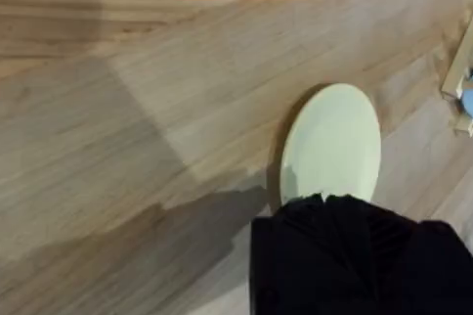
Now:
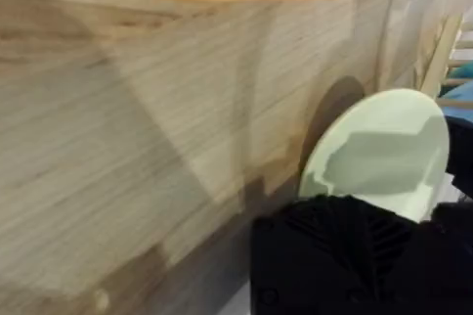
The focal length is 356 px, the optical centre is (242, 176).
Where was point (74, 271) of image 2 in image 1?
[99, 194]
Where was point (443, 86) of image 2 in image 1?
[471, 68]
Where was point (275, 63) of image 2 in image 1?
[256, 53]
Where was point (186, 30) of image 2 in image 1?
[172, 32]
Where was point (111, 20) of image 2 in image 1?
[116, 29]
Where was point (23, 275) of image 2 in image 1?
[66, 189]
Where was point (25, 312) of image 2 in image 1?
[68, 214]
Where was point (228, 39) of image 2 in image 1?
[208, 37]
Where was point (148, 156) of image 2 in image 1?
[148, 120]
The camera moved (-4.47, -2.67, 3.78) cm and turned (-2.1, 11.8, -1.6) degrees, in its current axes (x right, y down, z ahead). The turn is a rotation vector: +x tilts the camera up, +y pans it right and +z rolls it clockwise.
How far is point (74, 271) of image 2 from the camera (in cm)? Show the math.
Match in image 1: (99, 194)
Lens distortion: small
With the camera's turn undone = (99, 194) rotated by (2.1, -11.8, 1.6) degrees = (5, 177)
Shift in y = 177 - 271 = -94 px
Pixels from centre = 177 - 176 = 1 px
Depth = (focal length * move down - pixels from centre * move ahead) / shift = (356 * (-2.67) - 1 * 3.78) / (-94) = (-950.52 - 3.78) / (-94) = -954.3 / (-94) = 10.2 cm
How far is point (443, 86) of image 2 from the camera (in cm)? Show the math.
Match in image 1: (471, 68)
Lens distortion: small
With the camera's turn undone = (471, 68) rotated by (2.1, -11.8, 1.6) degrees = (383, 70)
Shift in x = 383 - 443 = -60 px
Pixels from centre = 383 - 242 = 141 px
Depth = (focal length * move right - pixels from centre * move ahead) / shift = (356 * (-4.47) - 141 * 3.78) / (-60) = (-1591.32 - 532.98) / (-60) = -2124.3 / (-60) = 35.4 cm
